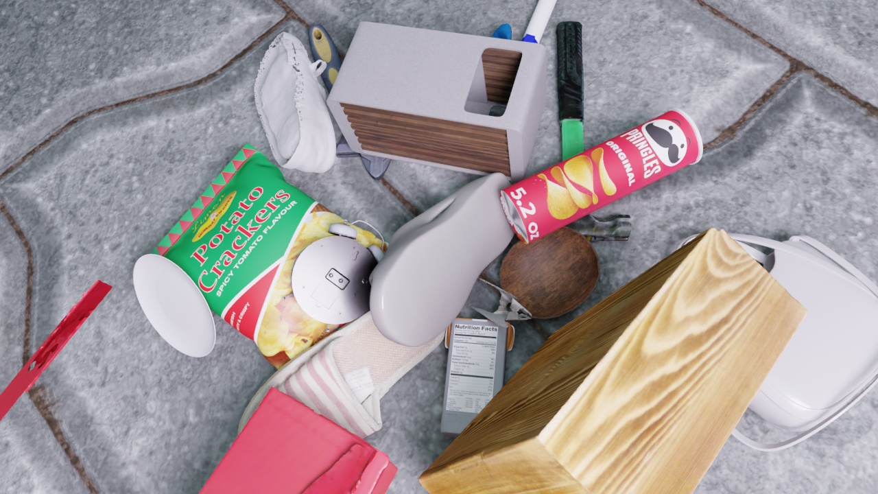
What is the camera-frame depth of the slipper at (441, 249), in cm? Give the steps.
Edges: (500, 173), (383, 335)
True span across the line of sight ≈ 22.4 cm
Apparent span = √((500 - 383)² + (335 - 173)²) = 200 px
Focal length ≈ 630 px
Distance from the camera = focal length × true span / apparent span = 630 × 22.4 / 200 = 70.6 cm
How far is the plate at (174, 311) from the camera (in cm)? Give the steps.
Edges: (141, 256), (207, 355)
True span across the line of sight ≈ 13.8 cm
Apparent span = √((207 - 141)² + (355 - 256)²) = 119 px
Distance from the camera = focal length × true span / apparent span = 630 × 13.8 / 119 = 73.1 cm
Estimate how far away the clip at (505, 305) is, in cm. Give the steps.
Edges: (478, 280), (529, 312)
True span across the line of sight ≈ 6.6 cm
Apparent span = √((529 - 478)² + (312 - 280)²) = 60 px
Distance from the camera = focal length × true span / apparent span = 630 × 6.6 / 60 = 69.3 cm
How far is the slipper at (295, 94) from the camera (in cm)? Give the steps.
Edges: (284, 32), (302, 171)
True span across the line of sight ≈ 18.6 cm
Apparent span = √((302 - 284)² + (171 - 32)²) = 140 px
Distance from the camera = focal length × true span / apparent span = 630 × 18.6 / 140 = 83.7 cm
